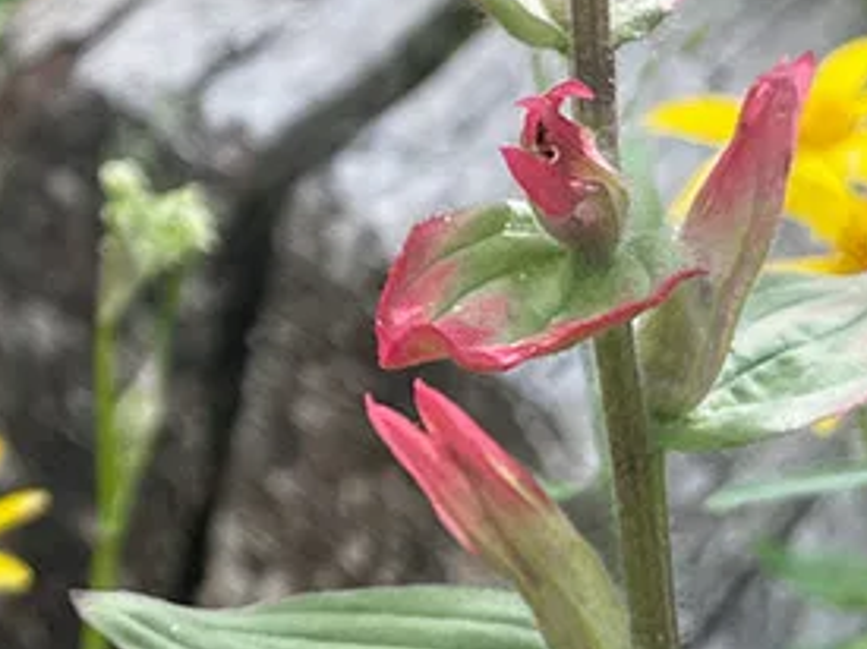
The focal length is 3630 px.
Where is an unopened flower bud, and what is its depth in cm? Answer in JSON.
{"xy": [569, 171], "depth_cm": 33.0}
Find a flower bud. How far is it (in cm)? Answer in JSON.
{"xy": [512, 534], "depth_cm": 34.7}
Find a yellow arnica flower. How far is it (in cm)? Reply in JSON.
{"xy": [846, 130], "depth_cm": 45.6}
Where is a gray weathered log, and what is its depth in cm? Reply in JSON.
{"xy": [294, 461], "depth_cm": 57.8}
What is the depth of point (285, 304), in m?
0.584
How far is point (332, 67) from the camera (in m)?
0.612
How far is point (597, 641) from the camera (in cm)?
34.9
